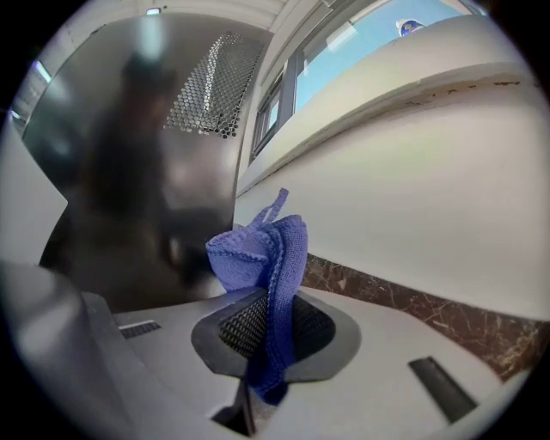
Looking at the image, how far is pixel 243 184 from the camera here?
2.124 feet

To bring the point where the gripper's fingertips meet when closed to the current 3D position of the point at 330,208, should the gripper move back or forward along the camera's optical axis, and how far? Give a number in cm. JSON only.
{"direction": "forward", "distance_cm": 8.8}

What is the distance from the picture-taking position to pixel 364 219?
0.143 meters

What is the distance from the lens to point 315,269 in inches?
7.81

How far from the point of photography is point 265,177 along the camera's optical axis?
442 mm

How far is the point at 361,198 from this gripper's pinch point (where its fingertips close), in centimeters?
14.5

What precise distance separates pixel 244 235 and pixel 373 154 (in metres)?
0.176

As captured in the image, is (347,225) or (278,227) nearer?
(278,227)

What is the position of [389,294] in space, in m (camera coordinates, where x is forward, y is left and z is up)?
(0.100, -0.116, -0.077)

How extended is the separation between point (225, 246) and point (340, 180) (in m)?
0.177

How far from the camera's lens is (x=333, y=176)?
0.626 ft

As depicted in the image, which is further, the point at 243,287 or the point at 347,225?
the point at 347,225

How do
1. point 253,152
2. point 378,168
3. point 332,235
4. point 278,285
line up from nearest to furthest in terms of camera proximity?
1. point 278,285
2. point 378,168
3. point 332,235
4. point 253,152

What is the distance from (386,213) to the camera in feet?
0.392

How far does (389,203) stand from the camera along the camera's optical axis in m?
0.116

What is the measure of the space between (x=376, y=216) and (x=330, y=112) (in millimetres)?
168

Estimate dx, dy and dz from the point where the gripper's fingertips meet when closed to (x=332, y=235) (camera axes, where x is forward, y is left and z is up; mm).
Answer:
(80, -87, 30)

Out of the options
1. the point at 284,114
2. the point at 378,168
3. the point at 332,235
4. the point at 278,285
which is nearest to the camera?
the point at 278,285

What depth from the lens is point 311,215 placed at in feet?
0.766

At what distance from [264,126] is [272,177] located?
1931 mm

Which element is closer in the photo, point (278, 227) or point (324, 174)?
point (278, 227)

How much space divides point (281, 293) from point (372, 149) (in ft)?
0.620

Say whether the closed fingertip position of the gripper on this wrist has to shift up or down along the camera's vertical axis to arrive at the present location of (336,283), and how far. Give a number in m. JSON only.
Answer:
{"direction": "down", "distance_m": 0.033}

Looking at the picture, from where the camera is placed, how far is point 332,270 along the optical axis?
172mm

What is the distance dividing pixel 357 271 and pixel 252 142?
2196 mm

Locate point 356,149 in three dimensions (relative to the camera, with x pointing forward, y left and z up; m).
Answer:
(0.153, -0.108, 0.101)

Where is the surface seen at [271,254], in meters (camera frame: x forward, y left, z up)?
(0.091, 0.005, -0.024)
